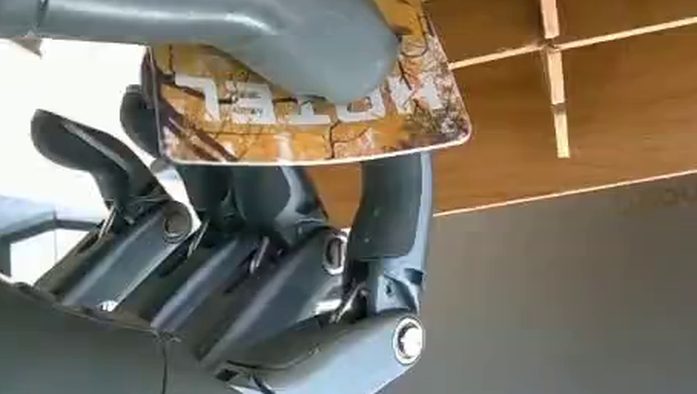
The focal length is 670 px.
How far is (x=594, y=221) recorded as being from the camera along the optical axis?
32.3 centimetres

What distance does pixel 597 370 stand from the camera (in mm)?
302

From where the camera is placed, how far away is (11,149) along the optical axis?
511mm

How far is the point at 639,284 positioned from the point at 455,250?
0.09 m

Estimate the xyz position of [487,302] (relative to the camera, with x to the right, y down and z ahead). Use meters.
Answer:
(0.071, 0.054, 0.336)

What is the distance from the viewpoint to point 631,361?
0.972 ft

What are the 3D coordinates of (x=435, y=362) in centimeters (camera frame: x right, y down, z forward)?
(4.5, 8.5, 34.0)

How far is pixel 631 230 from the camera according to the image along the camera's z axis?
31.3cm

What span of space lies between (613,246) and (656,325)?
42mm

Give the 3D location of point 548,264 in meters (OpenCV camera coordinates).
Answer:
(0.100, 0.033, 0.327)

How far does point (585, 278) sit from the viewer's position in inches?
12.47

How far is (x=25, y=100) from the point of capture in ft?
1.41

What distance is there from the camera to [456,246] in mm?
352

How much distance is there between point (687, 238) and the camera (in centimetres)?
30.1
